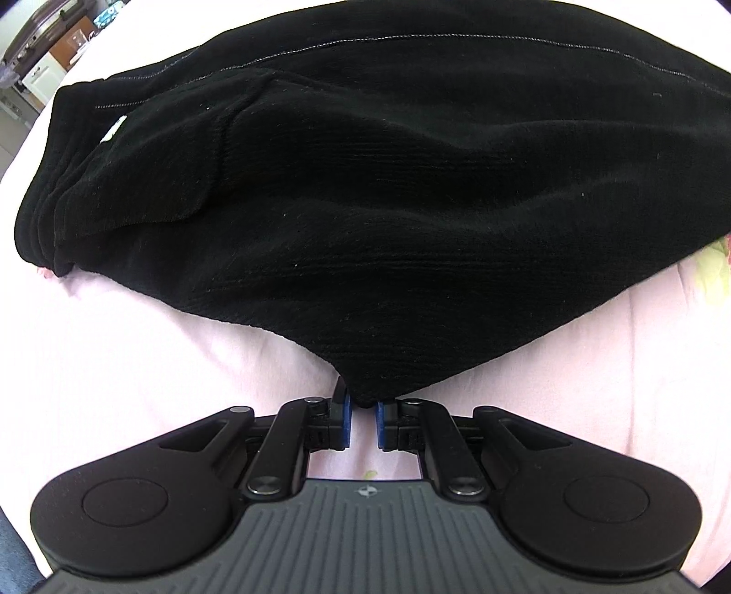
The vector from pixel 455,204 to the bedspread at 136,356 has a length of 172 mm.
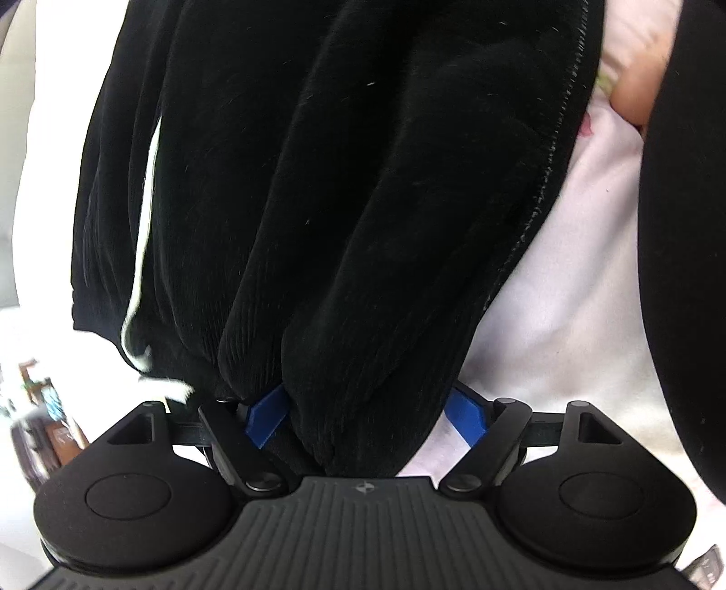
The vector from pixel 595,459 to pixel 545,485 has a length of 17 mm.
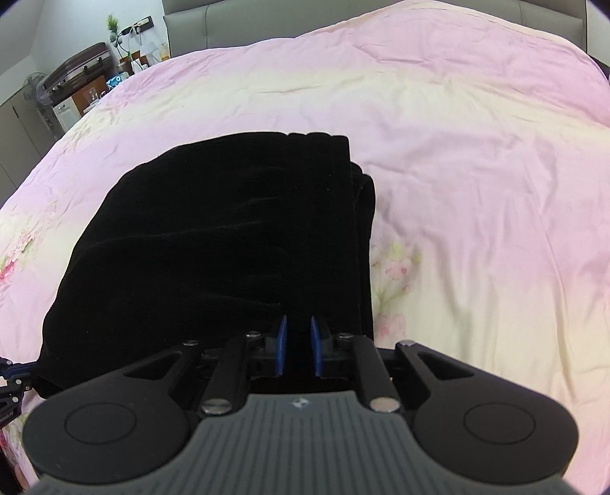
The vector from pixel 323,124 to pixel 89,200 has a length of 401 mm.
